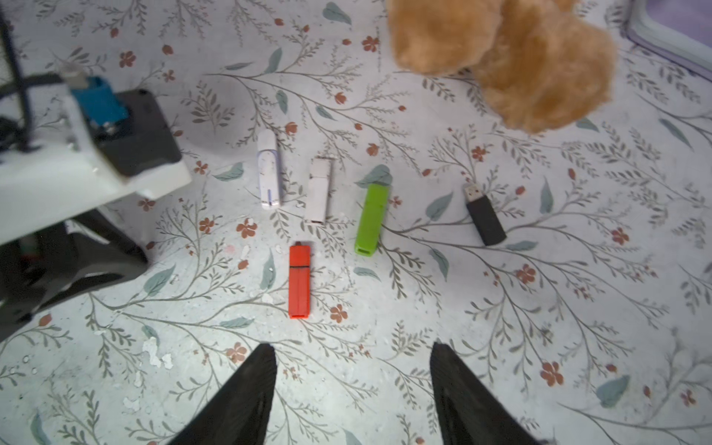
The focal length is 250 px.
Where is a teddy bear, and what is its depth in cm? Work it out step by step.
Position in the image: (520, 58)
Endpoints: (399, 67), (615, 67)
Size in the image = 615 - 399 = 216 px
Real size ≈ 13.1 cm
Distance from the camera = focal length · real size / size in the image = 250 · 13.1 / 216 = 15.2 cm
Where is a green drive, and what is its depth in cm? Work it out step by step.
Position in the image: (372, 220)
Endpoints: (363, 255), (379, 184)
Size in the image = √((379 - 363)² + (255 - 184)²) = 73 px
Real size ≈ 5.9 cm
Distance from the camera = focal length · real size / size in the image = 250 · 5.9 / 73 = 20.2 cm
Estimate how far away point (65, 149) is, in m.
0.116
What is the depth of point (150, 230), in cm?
21.8
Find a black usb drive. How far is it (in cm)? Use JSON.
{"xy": [485, 215], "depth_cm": 21.3}
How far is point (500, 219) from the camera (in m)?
0.220
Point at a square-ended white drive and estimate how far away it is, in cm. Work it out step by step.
Position in the image: (320, 190)
Endpoints: (315, 222), (321, 158)
Size in the image = √((321 - 315)² + (222 - 158)²) = 64 px
Real size ≈ 5.3 cm
Distance from the camera = focal length · real size / size in the image = 250 · 5.3 / 64 = 20.7 cm
